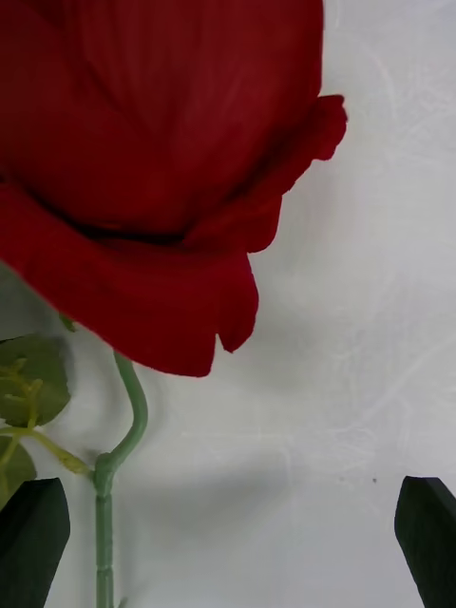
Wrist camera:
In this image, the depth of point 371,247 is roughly 11.7 centimetres.
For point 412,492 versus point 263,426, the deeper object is point 263,426.
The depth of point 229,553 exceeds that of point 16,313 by 3.6 centimetres.
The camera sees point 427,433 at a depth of 14.0 centimetres.
